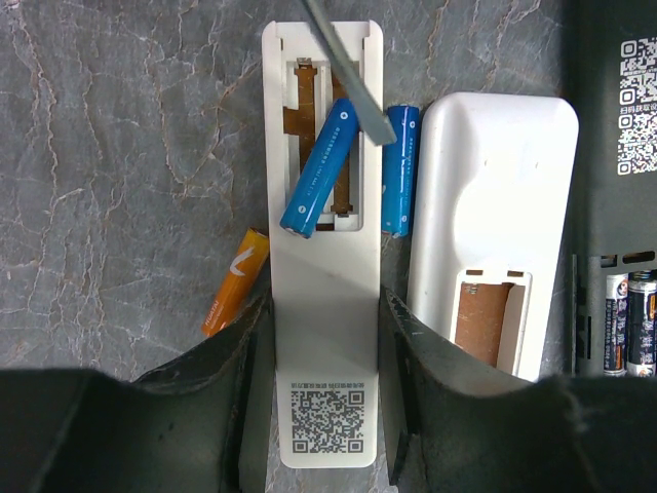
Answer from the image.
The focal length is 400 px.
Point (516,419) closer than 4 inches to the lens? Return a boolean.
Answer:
True
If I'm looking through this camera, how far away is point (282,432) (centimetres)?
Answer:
14.0 centimetres.
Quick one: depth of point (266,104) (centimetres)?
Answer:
11.9 centimetres.
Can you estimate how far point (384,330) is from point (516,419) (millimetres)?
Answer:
78 millimetres.
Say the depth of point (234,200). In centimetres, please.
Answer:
14.4 centimetres.
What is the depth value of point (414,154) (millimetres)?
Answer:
133 millimetres.
